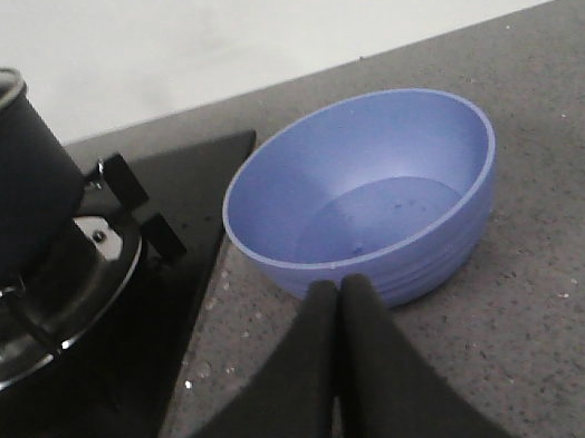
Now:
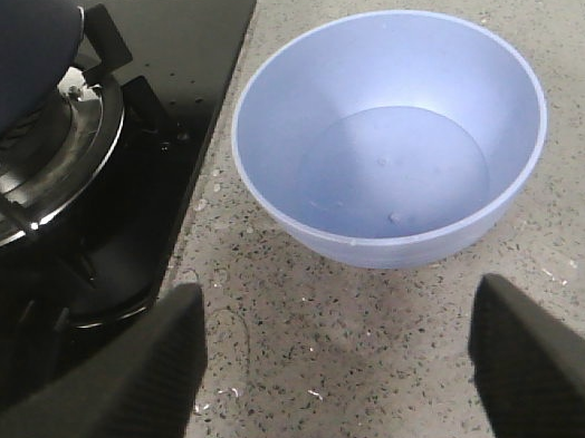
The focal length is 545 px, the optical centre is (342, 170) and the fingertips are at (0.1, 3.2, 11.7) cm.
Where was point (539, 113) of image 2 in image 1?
[487, 135]
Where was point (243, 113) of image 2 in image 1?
[234, 198]
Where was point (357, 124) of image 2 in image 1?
[345, 201]
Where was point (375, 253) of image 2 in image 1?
[355, 273]
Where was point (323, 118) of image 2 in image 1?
[313, 202]
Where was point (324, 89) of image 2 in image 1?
[309, 176]
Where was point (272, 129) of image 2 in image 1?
[265, 215]
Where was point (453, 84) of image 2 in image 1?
[422, 146]
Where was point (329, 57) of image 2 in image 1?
[310, 146]
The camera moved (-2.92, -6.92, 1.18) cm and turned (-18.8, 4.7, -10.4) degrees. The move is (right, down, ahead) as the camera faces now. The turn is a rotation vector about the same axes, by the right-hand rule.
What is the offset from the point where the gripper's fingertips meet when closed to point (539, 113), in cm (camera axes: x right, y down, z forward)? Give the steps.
Match in image 1: (487, 135)
Lens distortion: small
Corrected for the turn = (487, 135) rotated by (18.8, -4.7, 10.4) degrees = (469, -27)
Disparity in y = -27 − 113 = -140 px
Pixels from centre = -27 − 170 = -197 px
Depth = (focal length × move down − pixels from centre × move ahead) / disparity = (545 × (-6.92) − (-197) × 1.18) / (-140) = (-3771.4 − (-232.46)) / (-140) = -3538.94 / (-140) = 25.3 cm
Right of the camera = (x − centre x) × depth / focal length = (539 − 342) × 25.3 / 545 = 9.1 cm
Down from the camera = (y − centre y) × depth / focal length = (113 − 170) × 25.3 / 545 = -2.6 cm
Offset = (right, down, depth) − fingertips = (9.1, -2.6, 25.3) − (0.1, 3.2, 11.7) = (9.0, -5.8, 13.6) cm
Would closing now pinch that exact spot? no
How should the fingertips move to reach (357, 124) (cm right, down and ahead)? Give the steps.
Match in image 1: (345, 201)
Lens distortion: small
Corrected for the turn = (345, 201) rotated by (18.8, -4.7, 10.4) degrees = (310, 15)
Disparity in y = 15 − 124 = -109 px
Pixels from centre = 15 − 170 = -155 px
Depth = (focal length × move down − pixels from centre × move ahead) / disparity = (545 × (-6.92) − (-155) × 1.18) / (-109) = (-3771.4 − (-182.9)) / (-109) = -3588.5 / (-109) = 32.9 cm
Right of the camera = (x − centre x) × depth / focal length = (357 − 342) × 32.9 / 545 = 0.9 cm
Down from the camera = (y − centre y) × depth / focal length = (124 − 170) × 32.9 / 545 = -2.8 cm
Offset = (right, down, depth) − fingertips = (0.9, -2.8, 32.9) − (0.1, 3.2, 11.7) = (0.8, -6.0, 21.2) cm
Would closing now pinch that exact spot? no
